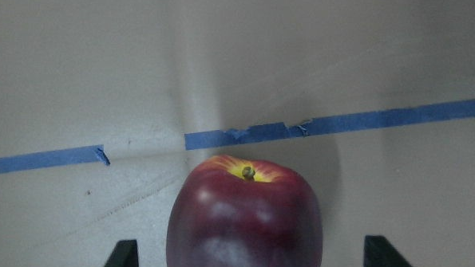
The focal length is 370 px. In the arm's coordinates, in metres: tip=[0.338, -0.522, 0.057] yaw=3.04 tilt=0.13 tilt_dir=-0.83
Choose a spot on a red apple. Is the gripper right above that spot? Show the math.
Red apple: pixel (245, 233)
Where the gripper would land: (248, 245)
Gap right in the image: about -0.002 m
Gap up in the image: about 0.006 m
Image right, in the arm's axes = (cos(yaw), sin(yaw)) = (cos(3.04), sin(3.04)) = (-0.995, 0.101)
Image up, in the arm's axes = (-sin(yaw), cos(yaw)) = (-0.101, -0.995)
Move = gap right * image right + gap up * image up = -0.002 * (-0.995, 0.101) + 0.006 * (-0.101, -0.995) = (0.001, -0.006) m
New position = tip + move = (0.338, -0.522) + (0.001, -0.006) = (0.339, -0.528) m
Length of the move = sqrt(0.001^2 + (-0.006)^2) = 0.006 m
Lined up (within 0.02 m)? 0.006 < 0.02, so yes
